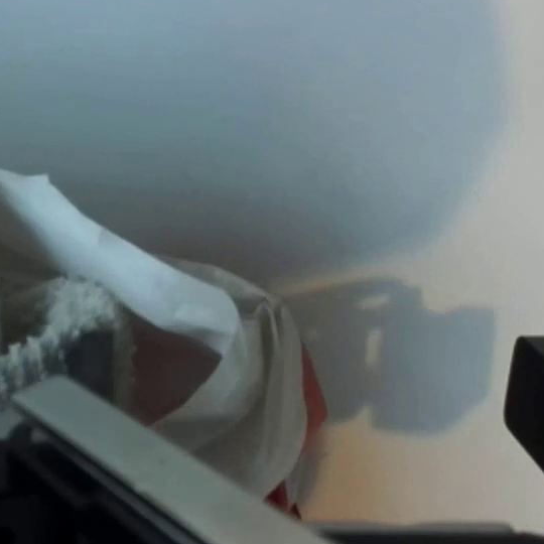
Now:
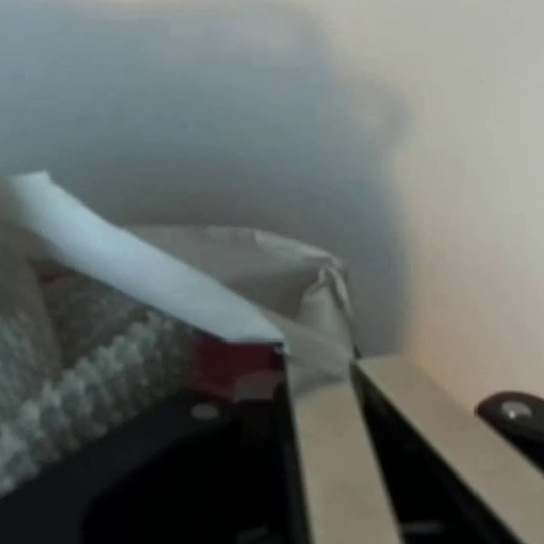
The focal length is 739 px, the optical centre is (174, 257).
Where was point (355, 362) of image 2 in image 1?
on the gripper
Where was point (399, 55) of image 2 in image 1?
[398, 148]
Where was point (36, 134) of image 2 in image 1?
[57, 154]
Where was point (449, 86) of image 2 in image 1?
[440, 184]
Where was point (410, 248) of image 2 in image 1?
[371, 320]
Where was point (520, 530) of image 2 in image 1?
on the gripper
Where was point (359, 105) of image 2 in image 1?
[350, 185]
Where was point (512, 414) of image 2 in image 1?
on the gripper
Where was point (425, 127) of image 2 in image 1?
[409, 216]
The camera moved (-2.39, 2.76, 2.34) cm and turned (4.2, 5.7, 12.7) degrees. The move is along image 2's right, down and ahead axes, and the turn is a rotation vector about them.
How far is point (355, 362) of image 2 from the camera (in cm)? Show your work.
Same point in image 1: it moves with the camera, so can't triangulate
Depth by eye ≈ 14.2 cm
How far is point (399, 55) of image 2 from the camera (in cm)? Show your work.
Same point in image 1: (398, 148)
Lens distortion: small
Without the rotation = (398, 148) rotated by (-4.2, -5.7, -12.7) degrees = (296, 167)
Disparity in y = 167 − 55 = 112 px
Pixels from centre = 167 − 257 = -90 px
Depth = (focal length × move down − pixels from centre × move ahead) / disparity = (739 × 2.76 − (-90) × 2.34) / 112 = (2039.64 − (-210.6)) / 112 = 2250.24 / 112 = 20.1 cm
